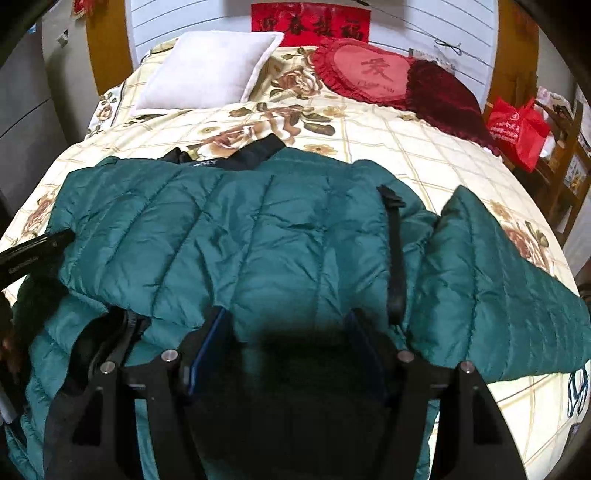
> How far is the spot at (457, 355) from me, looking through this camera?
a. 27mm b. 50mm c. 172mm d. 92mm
d
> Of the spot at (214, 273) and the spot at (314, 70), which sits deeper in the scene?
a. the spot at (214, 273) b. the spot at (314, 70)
b
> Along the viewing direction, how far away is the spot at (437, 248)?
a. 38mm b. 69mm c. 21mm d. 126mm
d
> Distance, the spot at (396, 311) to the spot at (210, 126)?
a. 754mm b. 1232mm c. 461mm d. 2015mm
c
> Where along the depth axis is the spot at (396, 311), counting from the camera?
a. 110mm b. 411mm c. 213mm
a
